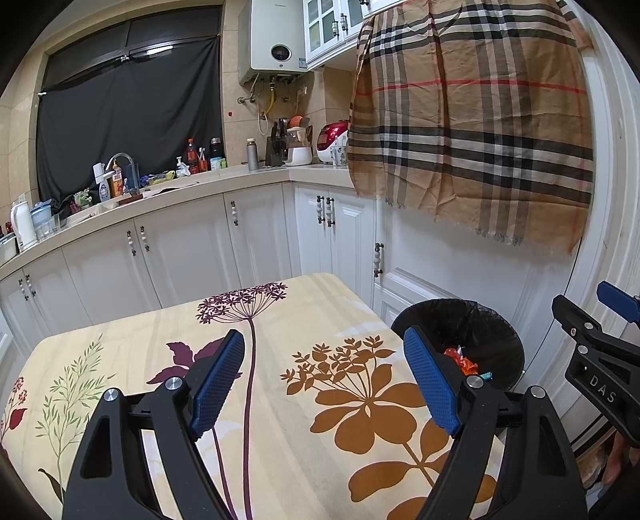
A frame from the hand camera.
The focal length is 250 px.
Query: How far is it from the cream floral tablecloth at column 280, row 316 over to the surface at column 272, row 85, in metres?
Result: 1.568
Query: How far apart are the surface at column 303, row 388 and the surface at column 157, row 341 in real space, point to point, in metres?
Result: 0.248
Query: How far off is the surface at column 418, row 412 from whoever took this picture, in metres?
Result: 0.204
